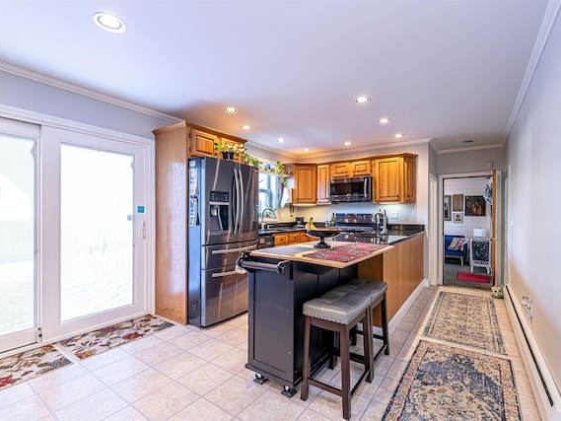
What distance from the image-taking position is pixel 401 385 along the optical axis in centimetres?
202

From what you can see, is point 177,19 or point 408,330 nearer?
point 177,19

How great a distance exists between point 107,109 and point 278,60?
6.77 feet

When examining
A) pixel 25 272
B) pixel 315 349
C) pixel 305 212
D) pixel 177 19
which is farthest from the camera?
pixel 305 212

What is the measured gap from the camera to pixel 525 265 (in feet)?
8.71

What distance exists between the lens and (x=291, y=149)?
548 centimetres

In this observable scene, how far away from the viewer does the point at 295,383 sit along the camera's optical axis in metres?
1.92

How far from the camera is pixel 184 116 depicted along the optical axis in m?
3.71

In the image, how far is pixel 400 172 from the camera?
183 inches

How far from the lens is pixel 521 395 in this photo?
6.26ft

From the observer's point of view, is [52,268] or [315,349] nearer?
[315,349]

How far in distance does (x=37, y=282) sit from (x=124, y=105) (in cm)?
203

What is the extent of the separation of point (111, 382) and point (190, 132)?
245 centimetres

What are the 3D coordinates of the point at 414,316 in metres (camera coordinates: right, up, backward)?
(1.67, -1.32, -3.44)

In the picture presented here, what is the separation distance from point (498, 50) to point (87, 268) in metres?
4.30

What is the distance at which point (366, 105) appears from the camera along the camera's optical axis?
3201 mm

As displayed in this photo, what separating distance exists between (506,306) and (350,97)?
3.48m

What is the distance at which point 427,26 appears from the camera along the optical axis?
1.84m

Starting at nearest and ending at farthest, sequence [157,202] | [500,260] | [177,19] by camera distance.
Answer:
[177,19] → [157,202] → [500,260]

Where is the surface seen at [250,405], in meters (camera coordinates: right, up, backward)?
(-0.19, -1.28, -1.84)

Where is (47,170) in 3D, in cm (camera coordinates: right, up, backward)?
(-223, 39, -271)

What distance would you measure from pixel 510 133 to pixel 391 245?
2957 millimetres

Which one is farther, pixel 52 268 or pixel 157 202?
pixel 157 202
